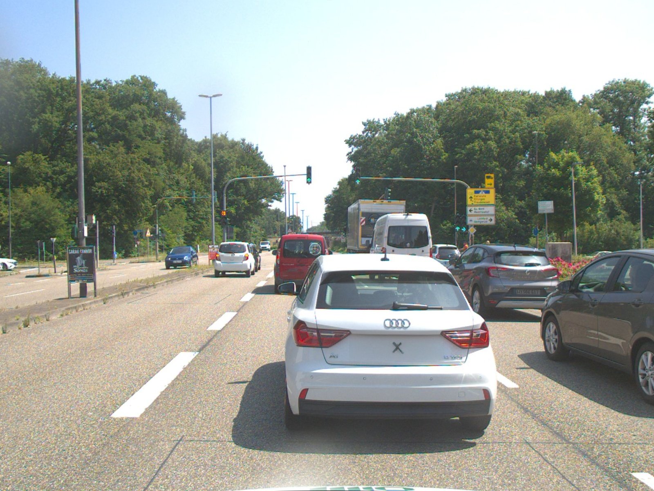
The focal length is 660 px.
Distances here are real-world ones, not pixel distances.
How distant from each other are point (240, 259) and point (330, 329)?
24.7 m

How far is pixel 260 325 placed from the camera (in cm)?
1250

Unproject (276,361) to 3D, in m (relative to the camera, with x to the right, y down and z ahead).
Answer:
(-0.68, 1.46, 8.78)

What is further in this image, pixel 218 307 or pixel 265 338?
pixel 218 307

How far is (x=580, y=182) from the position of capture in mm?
46065

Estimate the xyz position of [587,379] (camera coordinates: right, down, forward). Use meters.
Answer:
(3.02, 1.48, 7.66)

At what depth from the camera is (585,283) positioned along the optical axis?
27.0 ft

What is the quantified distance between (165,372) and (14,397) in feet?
5.83

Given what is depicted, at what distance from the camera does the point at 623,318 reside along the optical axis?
714 cm

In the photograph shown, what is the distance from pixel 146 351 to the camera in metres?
9.33

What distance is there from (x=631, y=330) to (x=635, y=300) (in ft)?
1.03

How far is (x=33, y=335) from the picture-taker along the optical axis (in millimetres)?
10737

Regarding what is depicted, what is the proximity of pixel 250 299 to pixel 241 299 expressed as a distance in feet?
0.86

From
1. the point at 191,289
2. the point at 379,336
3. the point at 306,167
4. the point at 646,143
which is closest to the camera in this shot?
the point at 379,336

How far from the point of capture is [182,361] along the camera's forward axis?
8521mm

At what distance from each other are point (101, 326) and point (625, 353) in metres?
8.83

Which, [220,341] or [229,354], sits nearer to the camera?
[229,354]

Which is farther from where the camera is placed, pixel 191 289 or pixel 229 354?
pixel 191 289

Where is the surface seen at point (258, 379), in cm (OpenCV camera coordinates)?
(-77, 144, 744)

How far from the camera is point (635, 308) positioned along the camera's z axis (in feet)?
22.9

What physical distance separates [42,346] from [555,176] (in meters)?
42.6

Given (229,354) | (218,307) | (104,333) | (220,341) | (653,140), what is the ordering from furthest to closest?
(653,140) → (218,307) → (104,333) → (220,341) → (229,354)

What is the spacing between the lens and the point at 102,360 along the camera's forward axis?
8.50m
